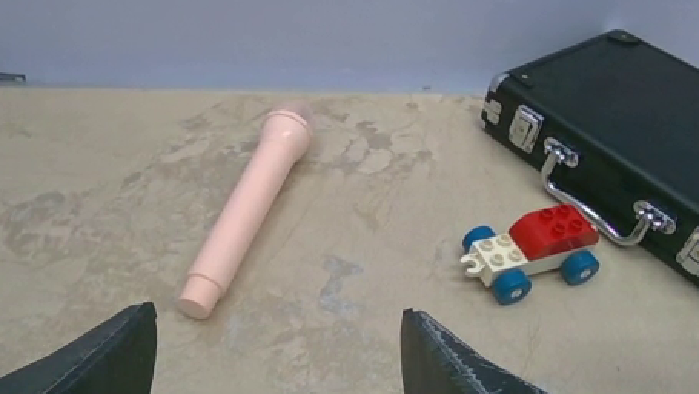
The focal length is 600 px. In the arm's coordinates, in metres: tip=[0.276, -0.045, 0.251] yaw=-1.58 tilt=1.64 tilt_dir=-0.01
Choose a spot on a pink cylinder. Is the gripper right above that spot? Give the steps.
Pink cylinder: at (286, 136)
Spot straight below the gripper: below the image
Gap right in the image ≈ -0.004 m
Gap up in the image ≈ 0.343 m
Image right, in the arm's axes = (cos(yaw), sin(yaw)) = (cos(-1.58), sin(-1.58)) = (-0.009, -1.000)
Image up, in the arm's axes = (-sin(yaw), cos(yaw)) = (1.000, -0.009)
Move = gap right × image right + gap up × image up = -0.004 × (-0.009, -1.000) + 0.343 × (1.000, -0.009) = (0.343, 0.001) m
Target = tip + move = (0.276, -0.045) + (0.343, 0.001) = (0.619, -0.044) m
Length of the move = √(0.343² + 0.001²) = 0.343 m
Lined up (within 0.02 m)? 0.343 ≥ 0.02, so no
